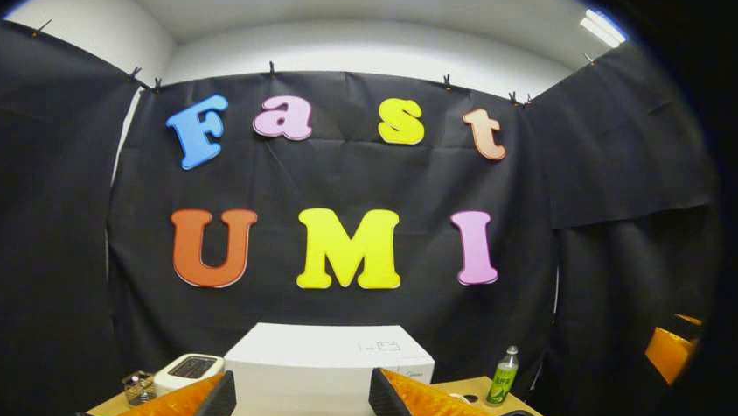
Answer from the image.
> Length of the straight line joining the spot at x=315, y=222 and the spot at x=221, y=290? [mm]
418
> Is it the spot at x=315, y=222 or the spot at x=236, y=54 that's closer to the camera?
spot at x=315, y=222
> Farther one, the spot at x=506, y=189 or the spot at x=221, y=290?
spot at x=506, y=189
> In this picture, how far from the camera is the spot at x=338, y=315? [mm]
864
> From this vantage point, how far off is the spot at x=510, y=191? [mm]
1095
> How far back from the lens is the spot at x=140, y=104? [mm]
879
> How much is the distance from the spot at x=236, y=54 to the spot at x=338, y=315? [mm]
1678
